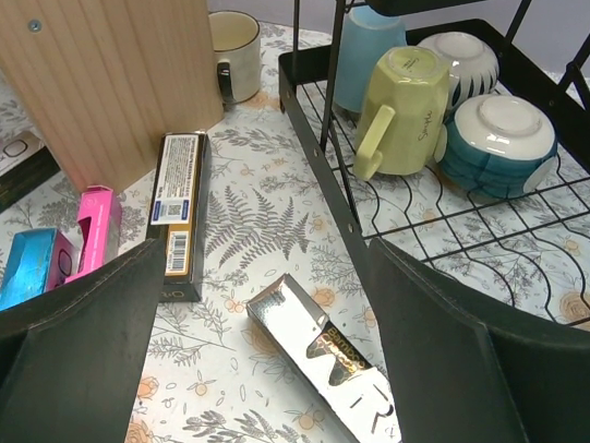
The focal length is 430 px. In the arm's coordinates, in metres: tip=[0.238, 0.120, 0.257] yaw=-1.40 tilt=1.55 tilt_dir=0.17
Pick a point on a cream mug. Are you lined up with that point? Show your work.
Cream mug: at (233, 52)
Where the gripper would land if lowered vertically: (281, 409)
Error right in the image: about -0.048 m
Error up in the image: about 0.357 m
Image right, in the arm's axes = (cos(yaw), sin(yaw)) = (cos(-1.40), sin(-1.40)) = (0.170, -0.985)
Image up, in the arm's axes = (-sin(yaw), cos(yaw)) = (0.985, 0.170)
Move = error right * image right + error up * image up = -0.048 * (0.170, -0.985) + 0.357 * (0.985, 0.170) = (0.343, 0.108) m
New position = tip + move = (0.238, 0.120) + (0.343, 0.108) = (0.581, 0.228) m
Distance to move = sqrt(0.343^2 + 0.108^2) = 0.360 m
Lined up (within 0.02 m)? 0.360 >= 0.02, so no
